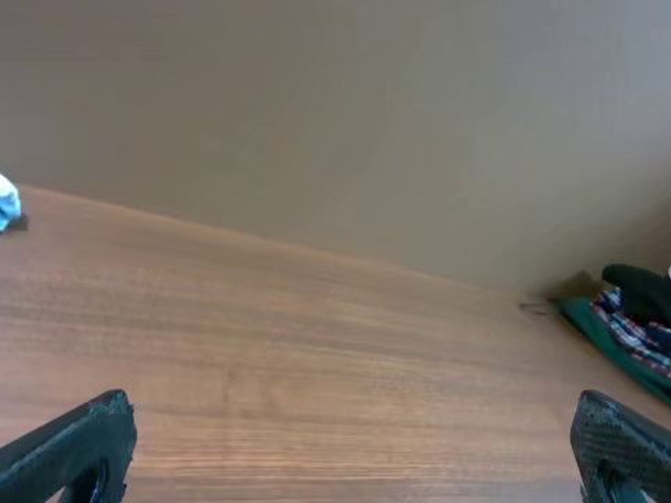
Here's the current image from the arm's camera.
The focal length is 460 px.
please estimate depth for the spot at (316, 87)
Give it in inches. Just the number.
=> 21.8
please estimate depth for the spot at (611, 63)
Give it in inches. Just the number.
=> 24.0
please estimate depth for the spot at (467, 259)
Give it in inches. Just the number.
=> 29.4
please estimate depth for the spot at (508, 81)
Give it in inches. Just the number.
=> 23.5
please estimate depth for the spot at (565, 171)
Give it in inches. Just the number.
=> 27.2
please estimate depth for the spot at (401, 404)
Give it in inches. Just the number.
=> 16.6
